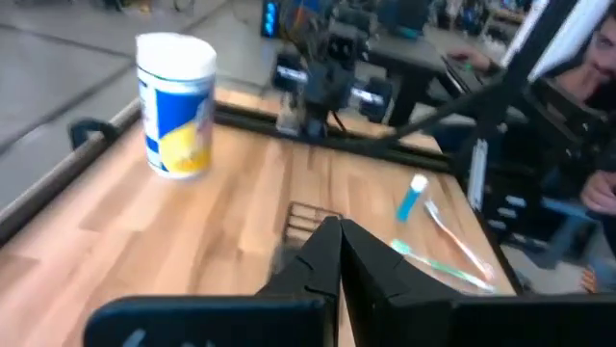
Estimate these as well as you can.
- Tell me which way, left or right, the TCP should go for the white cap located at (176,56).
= left
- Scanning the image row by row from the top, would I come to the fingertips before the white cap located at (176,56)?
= no
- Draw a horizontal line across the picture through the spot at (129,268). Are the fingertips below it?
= no
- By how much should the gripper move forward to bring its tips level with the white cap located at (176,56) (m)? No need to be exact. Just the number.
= 0.36
